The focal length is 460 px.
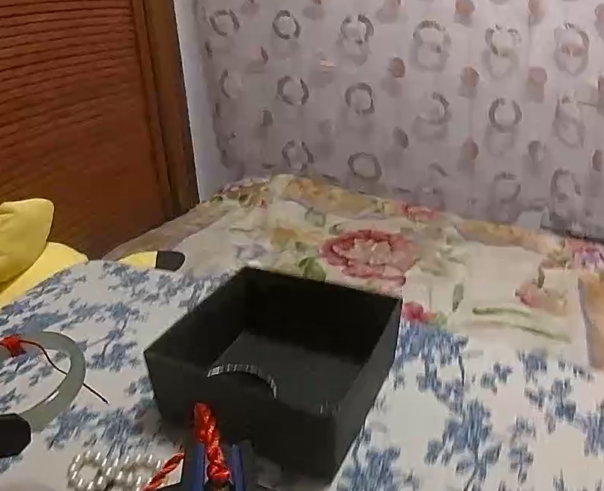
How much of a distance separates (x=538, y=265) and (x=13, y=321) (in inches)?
46.08

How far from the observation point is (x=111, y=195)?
3.931ft

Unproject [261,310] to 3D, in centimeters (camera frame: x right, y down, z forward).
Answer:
(-3.2, 5.2, 36.6)

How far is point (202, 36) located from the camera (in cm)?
216.9

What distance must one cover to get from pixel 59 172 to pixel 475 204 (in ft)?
5.628

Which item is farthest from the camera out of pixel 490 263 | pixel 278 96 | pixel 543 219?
pixel 278 96

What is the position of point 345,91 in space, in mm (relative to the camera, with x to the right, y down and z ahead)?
(216, -716, 2054)

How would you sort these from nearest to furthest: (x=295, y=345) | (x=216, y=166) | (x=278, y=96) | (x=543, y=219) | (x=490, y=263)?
1. (x=295, y=345)
2. (x=490, y=263)
3. (x=543, y=219)
4. (x=278, y=96)
5. (x=216, y=166)

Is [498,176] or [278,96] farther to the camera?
[278,96]

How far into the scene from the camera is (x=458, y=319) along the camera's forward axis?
90.4 centimetres

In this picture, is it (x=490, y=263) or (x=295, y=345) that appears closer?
(x=295, y=345)

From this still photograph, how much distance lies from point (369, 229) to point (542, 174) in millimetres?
1075

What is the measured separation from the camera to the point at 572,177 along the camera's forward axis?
178.5 cm

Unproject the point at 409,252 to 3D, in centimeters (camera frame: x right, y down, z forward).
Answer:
(27.7, 1.2, 117.4)

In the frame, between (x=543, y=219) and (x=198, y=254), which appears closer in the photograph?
(x=198, y=254)

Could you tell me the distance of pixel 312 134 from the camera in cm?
219.3

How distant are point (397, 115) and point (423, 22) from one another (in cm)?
45.7

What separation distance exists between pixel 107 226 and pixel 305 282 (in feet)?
3.311

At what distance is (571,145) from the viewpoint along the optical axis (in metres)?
1.741

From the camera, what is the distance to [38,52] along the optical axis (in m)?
0.896

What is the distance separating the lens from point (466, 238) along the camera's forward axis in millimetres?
1263

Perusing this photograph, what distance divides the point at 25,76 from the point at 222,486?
1.078 m

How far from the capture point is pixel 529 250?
3.914ft
